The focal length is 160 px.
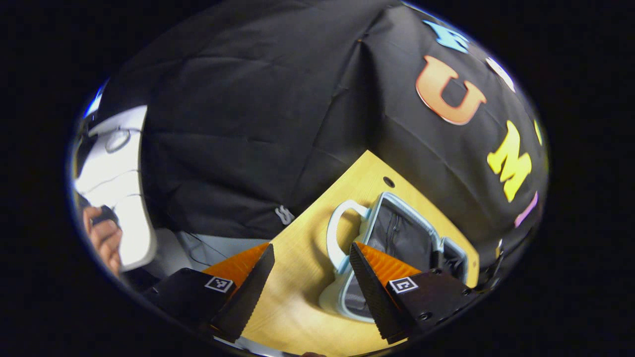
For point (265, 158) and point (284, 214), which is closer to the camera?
point (265, 158)

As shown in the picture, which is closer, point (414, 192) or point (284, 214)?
point (414, 192)

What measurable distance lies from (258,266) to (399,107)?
0.640 metres

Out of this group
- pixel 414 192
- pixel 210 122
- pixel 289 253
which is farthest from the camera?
pixel 414 192

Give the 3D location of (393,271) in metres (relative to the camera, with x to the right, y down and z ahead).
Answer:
(0.054, 0.073, 0.084)

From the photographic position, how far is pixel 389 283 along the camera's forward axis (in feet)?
0.215

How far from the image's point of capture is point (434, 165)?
1.607ft

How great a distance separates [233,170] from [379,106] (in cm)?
61.6

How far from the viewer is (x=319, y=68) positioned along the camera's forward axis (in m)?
0.393

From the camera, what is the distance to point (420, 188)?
0.556 meters

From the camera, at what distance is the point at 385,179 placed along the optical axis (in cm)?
49.9

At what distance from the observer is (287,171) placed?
666 mm

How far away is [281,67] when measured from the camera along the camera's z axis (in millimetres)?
343

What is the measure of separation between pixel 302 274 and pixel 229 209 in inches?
21.81

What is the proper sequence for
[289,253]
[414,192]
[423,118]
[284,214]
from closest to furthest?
[289,253] → [423,118] → [414,192] → [284,214]

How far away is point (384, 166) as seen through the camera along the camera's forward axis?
55.7 centimetres

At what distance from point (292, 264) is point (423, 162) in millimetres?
592

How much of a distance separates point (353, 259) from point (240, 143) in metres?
0.504

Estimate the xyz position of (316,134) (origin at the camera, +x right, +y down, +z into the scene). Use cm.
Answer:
(-0.1, -20.6, 59.8)

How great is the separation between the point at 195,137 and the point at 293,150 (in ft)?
1.221

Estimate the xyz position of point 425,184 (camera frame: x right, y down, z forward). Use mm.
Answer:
(448, 20, 539)

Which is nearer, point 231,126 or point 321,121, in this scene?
point 231,126

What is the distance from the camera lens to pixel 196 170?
0.441m
